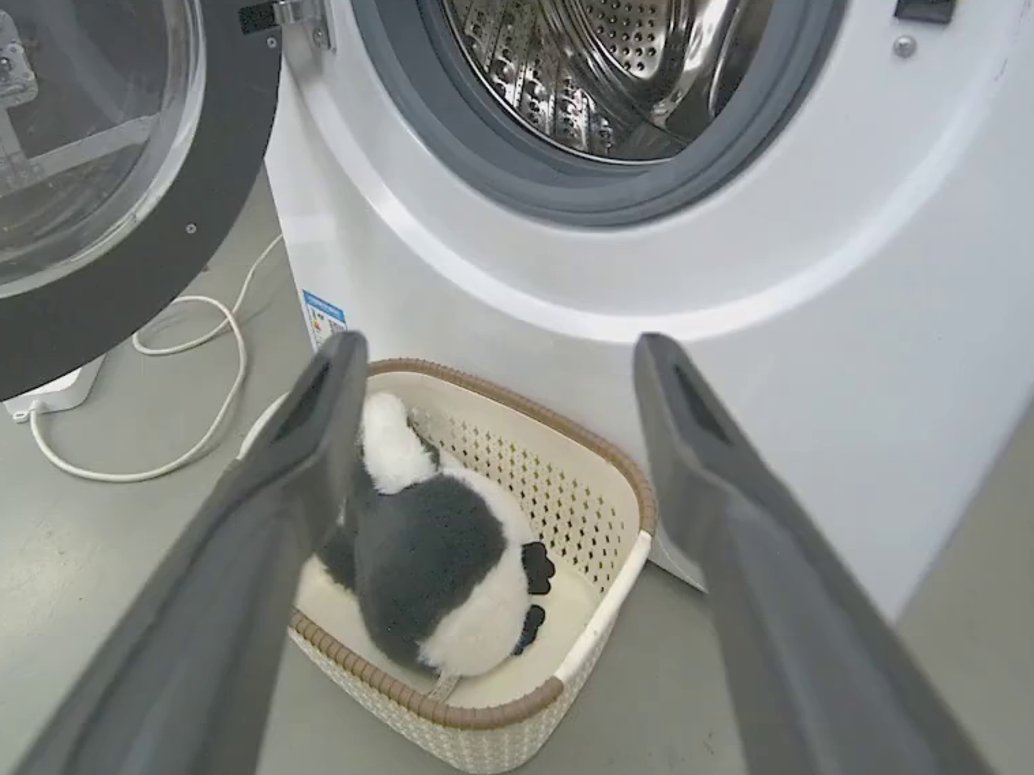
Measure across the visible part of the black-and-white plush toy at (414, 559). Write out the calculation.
True size: about 13.4 cm
Endpoints: (364, 619), (485, 478)
Size in pixels = sqrt((485 - 364)^2 + (619 - 478)^2) = 186 px
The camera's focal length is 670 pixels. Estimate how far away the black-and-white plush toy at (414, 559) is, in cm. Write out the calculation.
Depth = focal length * true size / size in pixels = 670 * 13.4 / 186 = 48.3 cm
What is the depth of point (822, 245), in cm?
34.8
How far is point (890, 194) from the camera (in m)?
0.314
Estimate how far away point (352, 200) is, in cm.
57.9
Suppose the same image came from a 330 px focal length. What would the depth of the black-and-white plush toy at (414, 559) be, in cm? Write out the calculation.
Depth = focal length * true size / size in pixels = 330 * 13.4 / 186 = 23.8 cm
